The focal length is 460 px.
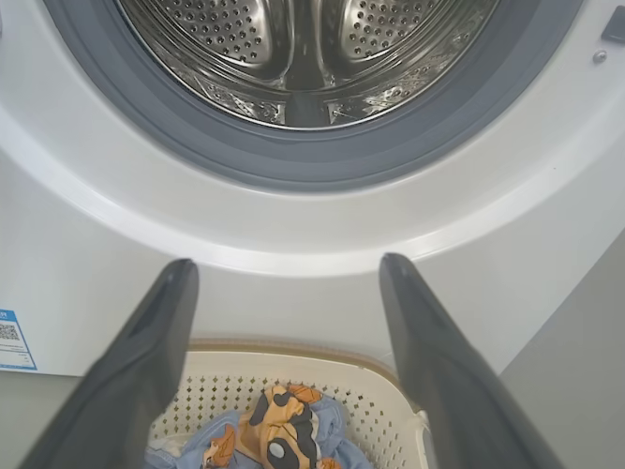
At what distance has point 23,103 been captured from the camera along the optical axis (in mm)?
293

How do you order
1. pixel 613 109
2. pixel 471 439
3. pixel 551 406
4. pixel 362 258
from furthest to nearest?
pixel 551 406
pixel 362 258
pixel 613 109
pixel 471 439

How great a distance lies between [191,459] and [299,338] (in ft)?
0.447

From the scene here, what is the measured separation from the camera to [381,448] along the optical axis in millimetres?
461

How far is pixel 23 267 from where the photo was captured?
37.2 cm

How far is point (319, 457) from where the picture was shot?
1.403 feet

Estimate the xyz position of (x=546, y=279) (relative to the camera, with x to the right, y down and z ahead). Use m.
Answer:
(0.209, 0.040, 0.426)

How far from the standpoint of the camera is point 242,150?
1.090 feet

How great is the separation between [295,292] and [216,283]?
2.69 inches

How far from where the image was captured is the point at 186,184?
0.349 metres

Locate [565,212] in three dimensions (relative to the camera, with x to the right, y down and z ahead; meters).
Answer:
(0.199, -0.017, 0.370)

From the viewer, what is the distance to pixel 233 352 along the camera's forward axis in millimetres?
436

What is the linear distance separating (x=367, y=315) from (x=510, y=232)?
0.484 feet

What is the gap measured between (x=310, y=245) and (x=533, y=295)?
0.707 ft

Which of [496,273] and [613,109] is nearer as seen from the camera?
[613,109]

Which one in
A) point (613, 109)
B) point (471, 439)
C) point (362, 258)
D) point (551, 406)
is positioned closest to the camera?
point (471, 439)

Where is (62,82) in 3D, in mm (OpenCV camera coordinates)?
(-162, -98, 287)

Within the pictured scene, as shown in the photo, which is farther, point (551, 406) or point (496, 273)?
point (551, 406)

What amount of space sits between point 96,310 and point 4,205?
0.416 ft

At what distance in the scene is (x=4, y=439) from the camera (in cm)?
45.0

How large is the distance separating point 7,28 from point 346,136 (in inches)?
9.16

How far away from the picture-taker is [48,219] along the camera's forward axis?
340mm

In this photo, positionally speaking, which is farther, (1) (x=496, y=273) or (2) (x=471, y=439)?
(1) (x=496, y=273)
